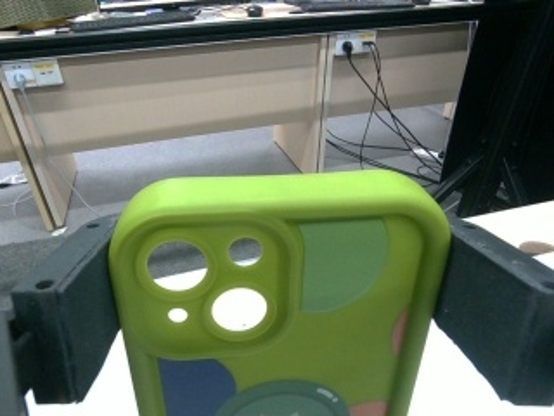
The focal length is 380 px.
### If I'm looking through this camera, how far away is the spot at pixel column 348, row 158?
2056 mm

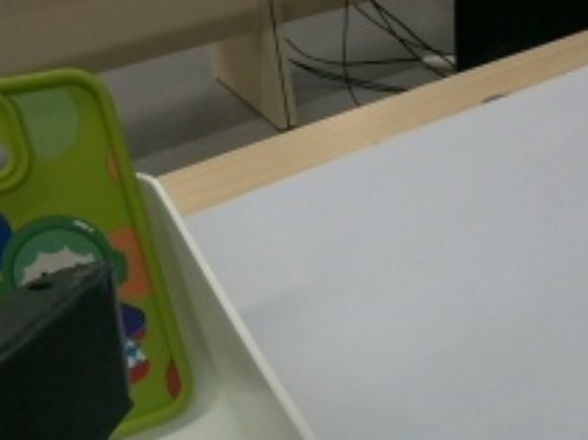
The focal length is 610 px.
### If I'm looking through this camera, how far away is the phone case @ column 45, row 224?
251 mm

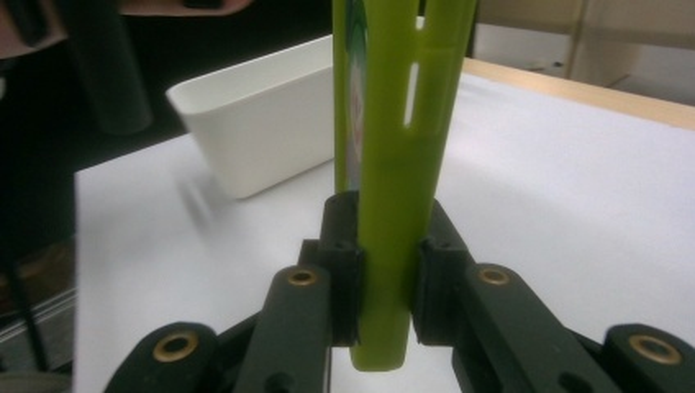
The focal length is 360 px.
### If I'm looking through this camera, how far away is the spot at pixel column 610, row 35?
1449 mm

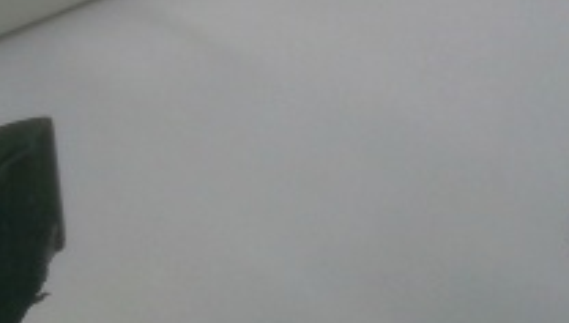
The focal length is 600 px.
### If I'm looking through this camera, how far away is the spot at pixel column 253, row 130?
297 mm

